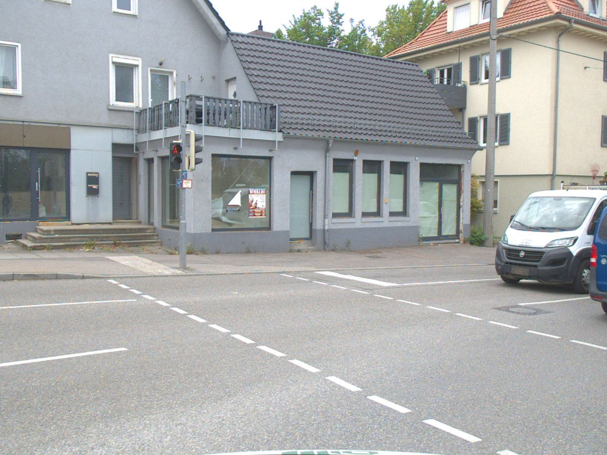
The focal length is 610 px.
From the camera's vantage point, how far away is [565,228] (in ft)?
43.5

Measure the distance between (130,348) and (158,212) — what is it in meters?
13.2

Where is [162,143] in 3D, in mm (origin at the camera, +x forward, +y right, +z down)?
(18983, -4388, -2486)

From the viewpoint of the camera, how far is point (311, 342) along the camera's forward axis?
7.51m

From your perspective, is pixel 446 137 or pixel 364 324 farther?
pixel 446 137

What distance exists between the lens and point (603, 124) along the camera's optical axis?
2870 cm

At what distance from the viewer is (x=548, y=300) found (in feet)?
38.9

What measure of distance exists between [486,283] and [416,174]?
28.4 ft

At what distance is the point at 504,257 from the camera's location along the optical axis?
1389 cm

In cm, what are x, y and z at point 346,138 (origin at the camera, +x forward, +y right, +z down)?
(1996, 140, -277)

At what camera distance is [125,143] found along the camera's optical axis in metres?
20.4

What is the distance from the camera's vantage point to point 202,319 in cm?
862

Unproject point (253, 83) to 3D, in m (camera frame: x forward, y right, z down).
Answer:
(20.24, -1.67, -4.54)

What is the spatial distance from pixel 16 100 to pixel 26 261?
6186 millimetres

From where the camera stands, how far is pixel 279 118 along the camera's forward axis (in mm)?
18525

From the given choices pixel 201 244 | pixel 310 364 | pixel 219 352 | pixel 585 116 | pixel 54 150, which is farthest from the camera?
pixel 585 116

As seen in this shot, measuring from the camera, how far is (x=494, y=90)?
78.3 ft

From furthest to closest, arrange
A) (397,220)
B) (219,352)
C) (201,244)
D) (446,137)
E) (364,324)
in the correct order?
1. (446,137)
2. (397,220)
3. (201,244)
4. (364,324)
5. (219,352)

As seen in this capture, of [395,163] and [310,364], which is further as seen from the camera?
[395,163]

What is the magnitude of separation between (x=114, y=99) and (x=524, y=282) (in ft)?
45.4

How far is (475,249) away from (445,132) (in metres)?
4.56

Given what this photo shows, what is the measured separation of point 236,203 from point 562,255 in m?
9.30
